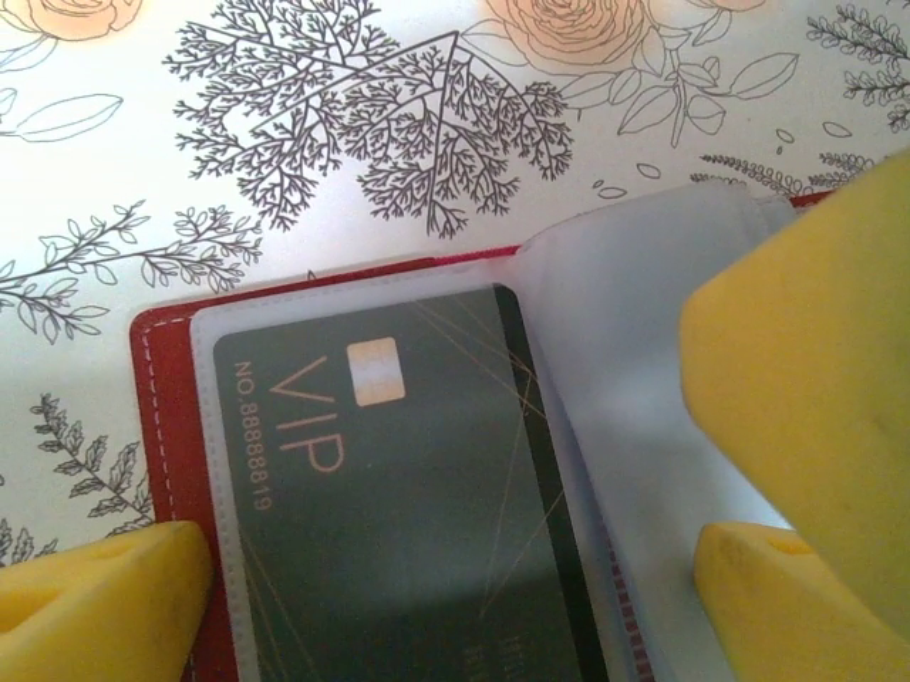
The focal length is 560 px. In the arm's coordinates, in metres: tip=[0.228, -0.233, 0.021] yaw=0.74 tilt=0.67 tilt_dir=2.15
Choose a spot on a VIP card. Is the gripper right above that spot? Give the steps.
VIP card: pixel (384, 483)
Spot straight below the gripper: (470, 544)
Gap right in the image ≈ -0.015 m
Gap up in the image ≈ 0.009 m
Image right, in the arm's axes = (cos(yaw), sin(yaw)) = (cos(0.74), sin(0.74)) = (0.738, 0.674)
Image up, in the arm's axes = (-sin(yaw), cos(yaw)) = (-0.674, 0.738)
Move = gap right * image right + gap up * image up = -0.015 * (0.738, 0.674) + 0.009 * (-0.674, 0.738) = (-0.017, -0.003) m
New position = tip + move = (0.228, -0.233) + (-0.017, -0.003) = (0.211, -0.236) m
Distance to move = sqrt((-0.017)^2 + (-0.003)^2) = 0.017 m
Lined up (within 0.02 m)? 0.017 < 0.02, so yes
